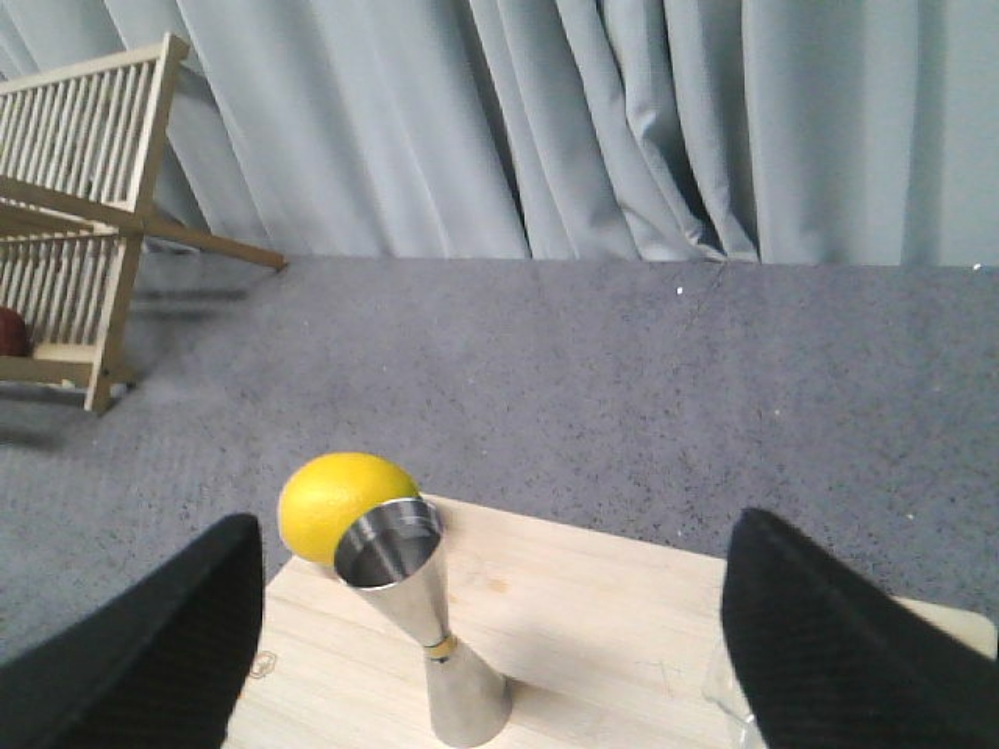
Q1. The jigger at <426, 623> is to the right of the end effector, true? Write 1 for yes and 0 for no.
A1. 0

Q2. How far is the jigger at <426, 623> in front of your fingers, counting only the direction they point? Measure in inches. Leave out the unit.
A2. 6.1

